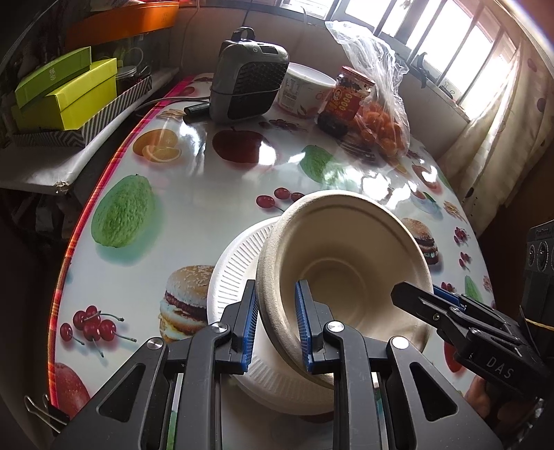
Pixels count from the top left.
The photo places the bowl at (349, 263) at a depth of 17.0 cm.
The photo places point (167, 316) at a depth of 14.8 cm.
The photo places the plates at (239, 266) at a depth of 17.0 cm.
The photo places the worktop at (194, 194) at a depth of 21.4 cm.
The photo places point (216, 319) at a depth of 13.7 cm.
